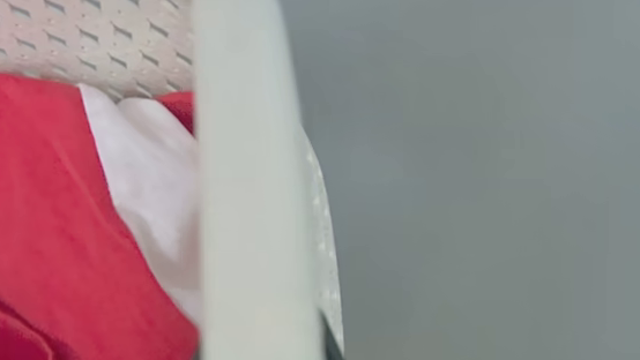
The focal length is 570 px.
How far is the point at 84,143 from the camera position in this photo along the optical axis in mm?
185

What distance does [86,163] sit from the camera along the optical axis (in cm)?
18.3

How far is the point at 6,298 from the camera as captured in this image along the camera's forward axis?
0.182 m

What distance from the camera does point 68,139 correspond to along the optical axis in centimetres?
18.6

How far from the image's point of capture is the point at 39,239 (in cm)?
18.3

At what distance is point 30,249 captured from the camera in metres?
0.183

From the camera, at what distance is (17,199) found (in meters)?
0.187
